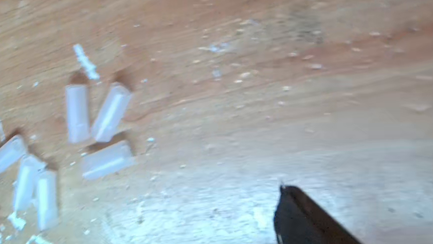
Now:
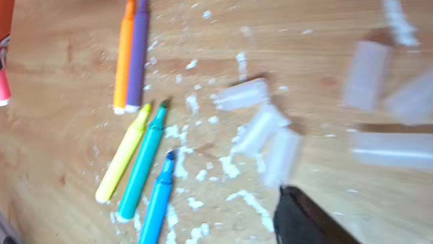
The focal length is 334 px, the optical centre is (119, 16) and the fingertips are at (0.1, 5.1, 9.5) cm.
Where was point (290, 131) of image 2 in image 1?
[48, 171]
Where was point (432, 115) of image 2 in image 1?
[118, 126]
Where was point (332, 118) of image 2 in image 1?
[70, 148]
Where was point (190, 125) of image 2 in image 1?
out of view
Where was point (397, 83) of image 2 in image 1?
[96, 109]
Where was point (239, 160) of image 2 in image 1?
[22, 211]
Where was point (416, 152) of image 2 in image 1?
[116, 158]
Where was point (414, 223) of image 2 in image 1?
[131, 204]
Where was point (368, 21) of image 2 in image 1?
[69, 66]
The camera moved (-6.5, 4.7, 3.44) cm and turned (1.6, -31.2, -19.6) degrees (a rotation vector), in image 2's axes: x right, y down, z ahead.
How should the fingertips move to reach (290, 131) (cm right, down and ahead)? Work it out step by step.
Same point in image 1: (48, 171)
Lens distortion: small
Without the rotation = (48, 171) rotated by (-1.6, 31.2, 19.6) degrees = (180, 180)
Parallax in x = 180 − 290 = -110 px
Pixels from centre = 180 − 119 = 61 px
Depth = (focal length × move right − pixels from centre × move ahead) / parallax = (334 × (-6.5) − 61 × 3.44) / (-110) = (-2171 − 209.84) / (-110) = -2380.84 / (-110) = 21.6 cm
Right of the camera ≈ 11.1 cm
Down from the camera ≈ 6.9 cm
From the fingertips = (right, down, depth) − fingertips = (11.1, 6.9, 21.6) − (0.1, 5.1, 9.5) = (11.0, 1.8, 12.1) cm
Between the fingers? no
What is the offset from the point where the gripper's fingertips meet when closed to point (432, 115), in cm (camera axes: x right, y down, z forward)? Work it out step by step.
Same point in image 1: (118, 126)
Lens distortion: small
Without the rotation = (118, 126) rotated by (-1.6, 31.2, 19.6) degrees = (268, 178)
Parallax in x = 268 − 432 = -164 px
Pixels from centre = 268 − 119 = 149 px
Depth = (focal length × move right − pixels from centre × move ahead) / parallax = (334 × (-6.5) − 149 × 3.44) / (-164) = (-2171 − 512.56) / (-164) = -2683.56 / (-164) = 16.4 cm
Right of the camera ≈ 15.4 cm
Down from the camera ≈ 4.5 cm
From the fingertips = (right, down, depth) − fingertips = (15.4, 4.5, 16.4) − (0.1, 5.1, 9.5) = (15.3, -0.6, 6.9) cm
Between the fingers? no
